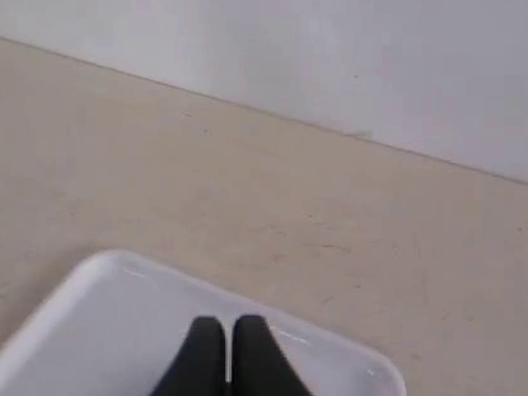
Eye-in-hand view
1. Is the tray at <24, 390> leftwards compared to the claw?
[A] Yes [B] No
[A] Yes
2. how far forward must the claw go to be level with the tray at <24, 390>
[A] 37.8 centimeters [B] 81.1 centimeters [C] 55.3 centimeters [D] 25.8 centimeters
[D] 25.8 centimeters
